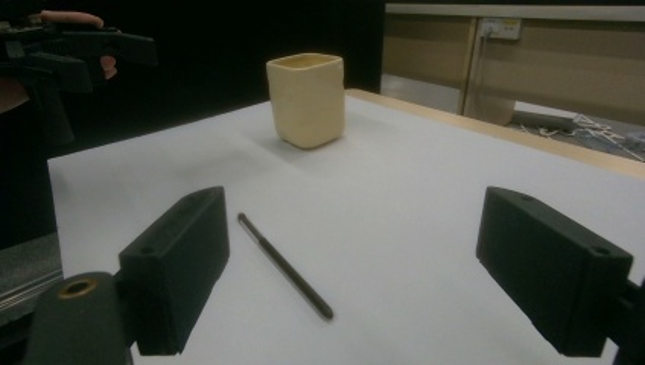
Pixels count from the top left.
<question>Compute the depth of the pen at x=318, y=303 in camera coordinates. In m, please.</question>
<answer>0.236</answer>
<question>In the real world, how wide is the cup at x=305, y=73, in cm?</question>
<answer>9.9</answer>
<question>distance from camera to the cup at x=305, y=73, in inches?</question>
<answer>15.8</answer>
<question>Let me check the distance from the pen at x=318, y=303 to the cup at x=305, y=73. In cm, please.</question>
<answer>27.4</answer>
